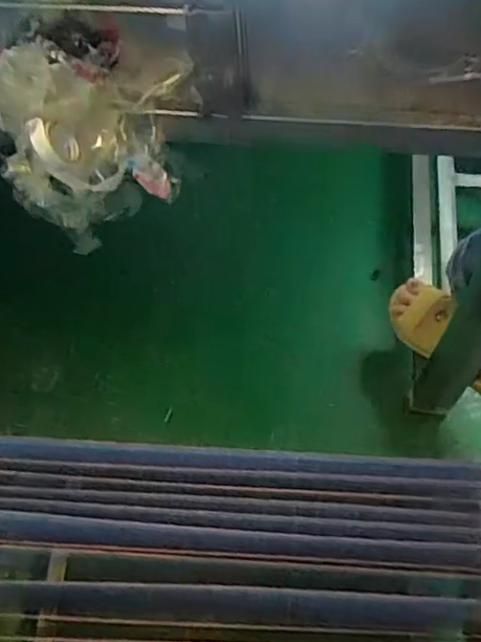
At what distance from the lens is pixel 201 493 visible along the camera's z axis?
617mm

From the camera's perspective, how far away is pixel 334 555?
1.913 feet

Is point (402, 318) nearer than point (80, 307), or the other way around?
point (402, 318)

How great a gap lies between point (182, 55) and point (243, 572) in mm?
447

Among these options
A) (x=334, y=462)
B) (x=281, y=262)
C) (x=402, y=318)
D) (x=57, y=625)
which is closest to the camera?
(x=57, y=625)

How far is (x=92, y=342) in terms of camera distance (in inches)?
42.12

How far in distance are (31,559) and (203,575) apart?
168 millimetres

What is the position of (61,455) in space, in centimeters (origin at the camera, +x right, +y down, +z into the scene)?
(-18.6, 14.0, 64.1)

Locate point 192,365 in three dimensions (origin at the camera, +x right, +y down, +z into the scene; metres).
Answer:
(-0.086, 0.080, 1.105)

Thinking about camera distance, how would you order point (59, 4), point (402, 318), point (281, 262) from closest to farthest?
point (59, 4)
point (402, 318)
point (281, 262)

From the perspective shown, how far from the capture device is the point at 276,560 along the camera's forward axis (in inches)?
22.97

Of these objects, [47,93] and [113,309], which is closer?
[47,93]

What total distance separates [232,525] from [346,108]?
393mm

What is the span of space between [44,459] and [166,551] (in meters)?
0.160

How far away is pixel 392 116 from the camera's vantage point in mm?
470

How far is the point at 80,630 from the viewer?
1.832 feet

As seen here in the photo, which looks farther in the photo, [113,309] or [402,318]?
[113,309]

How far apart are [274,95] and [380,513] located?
1.295ft

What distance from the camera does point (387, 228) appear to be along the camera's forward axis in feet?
3.311

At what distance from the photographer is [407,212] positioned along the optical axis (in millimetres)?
994

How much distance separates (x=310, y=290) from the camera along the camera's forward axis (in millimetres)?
1051

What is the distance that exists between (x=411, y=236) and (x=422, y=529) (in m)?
0.558

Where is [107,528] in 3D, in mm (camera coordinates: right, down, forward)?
(-131, 204, 605)
